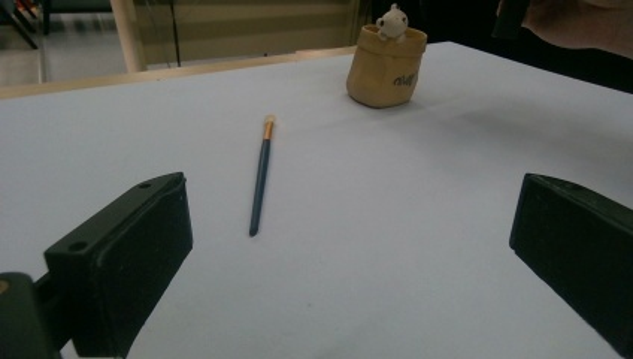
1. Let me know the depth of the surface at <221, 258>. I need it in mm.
187
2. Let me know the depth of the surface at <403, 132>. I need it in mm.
334
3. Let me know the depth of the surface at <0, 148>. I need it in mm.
249
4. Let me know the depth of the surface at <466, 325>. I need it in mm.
167
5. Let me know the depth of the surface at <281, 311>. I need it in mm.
163
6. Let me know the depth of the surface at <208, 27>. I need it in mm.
1480
